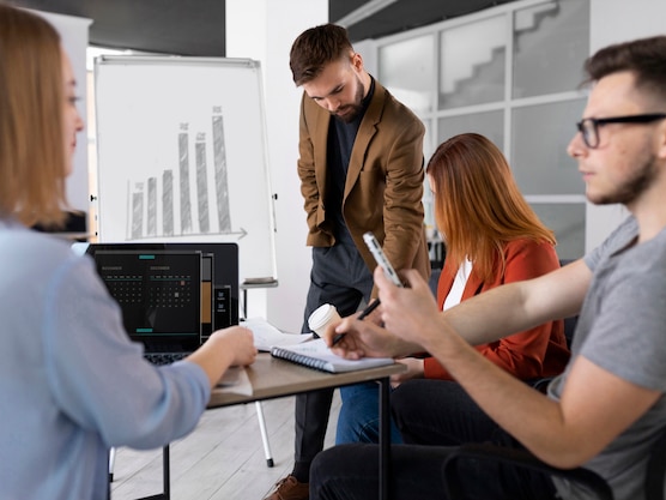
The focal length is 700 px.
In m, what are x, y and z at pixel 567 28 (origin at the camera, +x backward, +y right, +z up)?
(-6.78, 2.26, 2.14)

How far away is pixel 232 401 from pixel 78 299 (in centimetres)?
49

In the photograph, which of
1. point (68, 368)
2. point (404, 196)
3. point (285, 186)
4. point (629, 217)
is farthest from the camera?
point (285, 186)

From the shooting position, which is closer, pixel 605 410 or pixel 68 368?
pixel 68 368

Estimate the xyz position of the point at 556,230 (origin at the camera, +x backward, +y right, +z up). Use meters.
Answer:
(-7.10, 2.26, 0.19)

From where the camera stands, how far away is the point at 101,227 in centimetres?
298

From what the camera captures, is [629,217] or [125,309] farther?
[125,309]

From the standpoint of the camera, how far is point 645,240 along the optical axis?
113 cm

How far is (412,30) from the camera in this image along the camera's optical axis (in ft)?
27.9

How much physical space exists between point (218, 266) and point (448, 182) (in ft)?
2.22

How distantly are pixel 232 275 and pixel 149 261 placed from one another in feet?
1.02

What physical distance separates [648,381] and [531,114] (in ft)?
21.6

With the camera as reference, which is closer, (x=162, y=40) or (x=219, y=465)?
(x=219, y=465)

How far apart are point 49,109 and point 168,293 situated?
2.88 feet

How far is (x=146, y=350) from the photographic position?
1.70 metres

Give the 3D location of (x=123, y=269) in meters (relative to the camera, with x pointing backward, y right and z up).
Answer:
(-1.72, -0.52, -0.05)

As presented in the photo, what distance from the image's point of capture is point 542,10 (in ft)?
23.0

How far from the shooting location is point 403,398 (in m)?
1.80

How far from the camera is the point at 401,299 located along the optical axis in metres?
1.16

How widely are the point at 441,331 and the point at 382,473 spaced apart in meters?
0.39

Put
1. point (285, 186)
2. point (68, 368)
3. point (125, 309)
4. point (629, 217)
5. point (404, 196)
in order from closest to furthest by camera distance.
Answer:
point (68, 368)
point (629, 217)
point (125, 309)
point (404, 196)
point (285, 186)

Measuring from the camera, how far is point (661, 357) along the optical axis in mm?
980

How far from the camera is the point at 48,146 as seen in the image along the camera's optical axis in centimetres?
88
